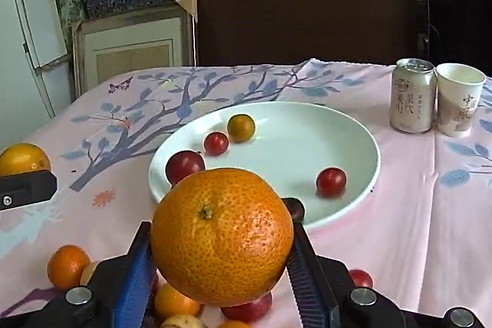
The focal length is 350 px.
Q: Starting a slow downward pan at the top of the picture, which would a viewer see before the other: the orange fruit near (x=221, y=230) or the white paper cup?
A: the white paper cup
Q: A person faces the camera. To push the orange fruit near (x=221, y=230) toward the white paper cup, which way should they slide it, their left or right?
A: left
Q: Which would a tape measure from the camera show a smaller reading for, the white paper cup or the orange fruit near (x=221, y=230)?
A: the orange fruit
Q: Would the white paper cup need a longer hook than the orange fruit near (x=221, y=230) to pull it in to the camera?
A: yes
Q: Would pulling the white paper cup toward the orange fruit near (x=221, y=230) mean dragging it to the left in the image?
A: yes
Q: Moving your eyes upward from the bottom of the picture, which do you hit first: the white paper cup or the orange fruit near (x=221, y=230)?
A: the orange fruit
